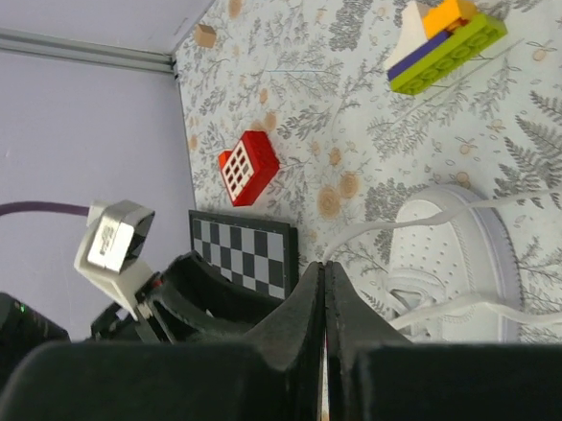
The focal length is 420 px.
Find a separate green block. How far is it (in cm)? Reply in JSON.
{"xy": [475, 37], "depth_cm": 31.2}
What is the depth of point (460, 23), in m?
0.319
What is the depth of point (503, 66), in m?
0.321
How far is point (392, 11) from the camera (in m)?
0.399
